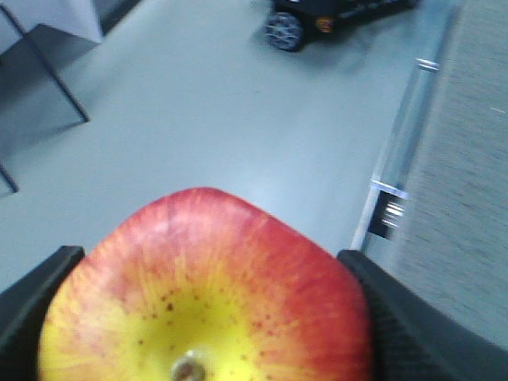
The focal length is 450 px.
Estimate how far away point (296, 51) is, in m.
1.859
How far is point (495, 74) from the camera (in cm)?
49.1
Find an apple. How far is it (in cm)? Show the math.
Pixel: (206, 302)
Edges: (55, 295), (362, 295)
Apparent size = 362 - 55 = 307 px
True size ≈ 6.3 cm
Depth = focal length * true size / apparent size = 450 * 6.3 / 307 = 9.2 cm
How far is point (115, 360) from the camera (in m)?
0.084
